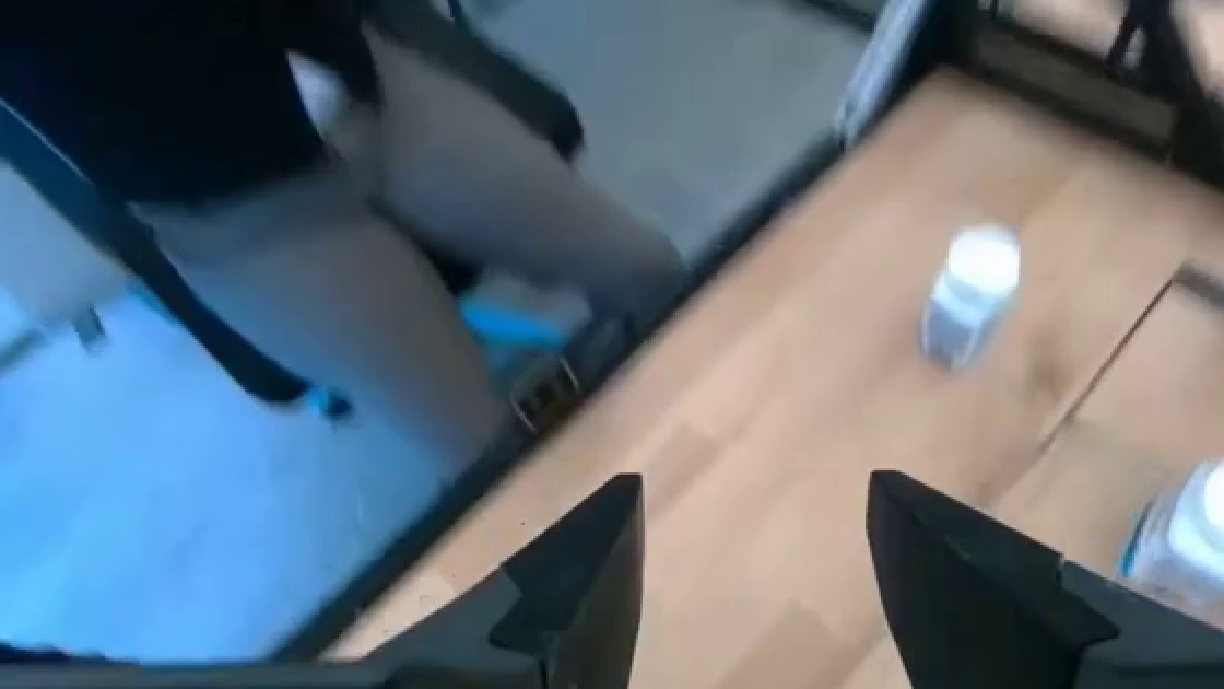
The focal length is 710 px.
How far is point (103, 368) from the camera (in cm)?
166.2
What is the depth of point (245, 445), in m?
1.49
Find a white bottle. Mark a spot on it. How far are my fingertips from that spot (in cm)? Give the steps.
Where the fingertips would meet: at (764, 513), depth ≈ 10.9 cm
White bottle: at (973, 292), depth ≈ 39.7 cm
Ahead = object depth − fingertip depth = 39.7 − 10.9 = 28.8 cm
Right of the fingertips ≈ 14.6 cm
Down from the fingertips ≈ -7.5 cm
Straight-line distance = √(ahead² + right² + down²) = √(28.8² + 14.6² + (-7.5)²) = 33.1 cm
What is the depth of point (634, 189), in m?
1.56
